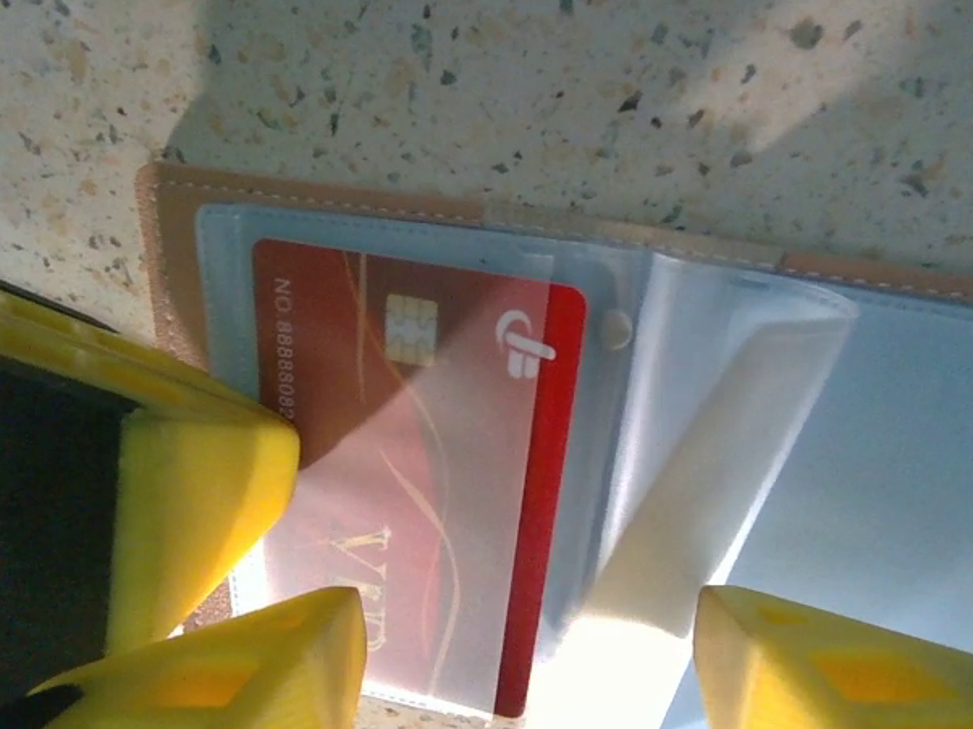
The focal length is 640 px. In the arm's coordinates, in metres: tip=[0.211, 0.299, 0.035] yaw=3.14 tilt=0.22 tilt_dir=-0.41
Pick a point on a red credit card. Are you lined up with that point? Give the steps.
Red credit card: pixel (404, 425)
Where the gripper would land: (550, 542)
Gap right in the image: about -0.024 m
Gap up in the image: about 0.021 m
Image right, in the arm's axes = (cos(yaw), sin(yaw)) = (cos(3.14), sin(3.14)) = (-1.000, 0.002)
Image up, in the arm's axes = (-sin(yaw), cos(yaw)) = (-0.002, -1.000)
Move = gap right * image right + gap up * image up = -0.024 * (-1.000, 0.002) + 0.021 * (-0.002, -1.000) = (0.024, -0.021) m
Goal = tip + move = (0.211, 0.299) + (0.024, -0.021) = (0.235, 0.278) m
Distance to move = sqrt(0.024^2 + (-0.021)^2) = 0.032 m
Lined up (within 0.02 m)? 0.032 >= 0.02, so no
